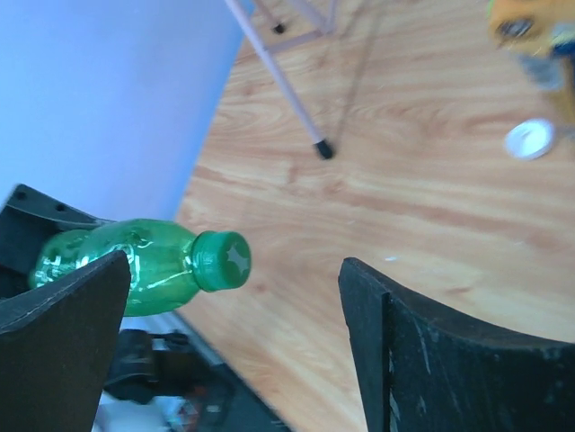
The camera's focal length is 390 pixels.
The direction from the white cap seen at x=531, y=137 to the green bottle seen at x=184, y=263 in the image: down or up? Down
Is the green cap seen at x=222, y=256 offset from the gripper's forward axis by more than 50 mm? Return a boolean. False
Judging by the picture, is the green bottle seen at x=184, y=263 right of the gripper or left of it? Left
